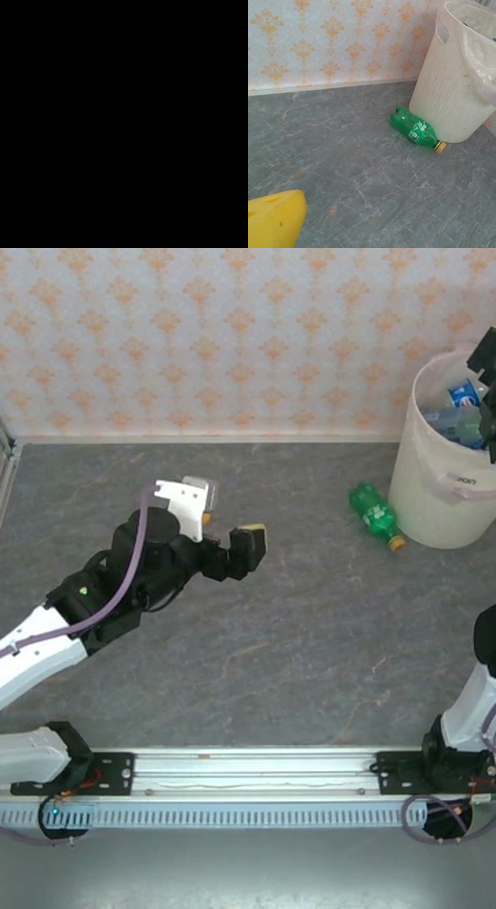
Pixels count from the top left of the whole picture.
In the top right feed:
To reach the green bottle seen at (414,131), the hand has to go right.
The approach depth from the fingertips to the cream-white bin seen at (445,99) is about 15.8 in.
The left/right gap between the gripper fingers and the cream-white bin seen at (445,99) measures 3.9 in right.
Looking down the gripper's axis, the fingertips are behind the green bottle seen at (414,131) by 15.2 in.
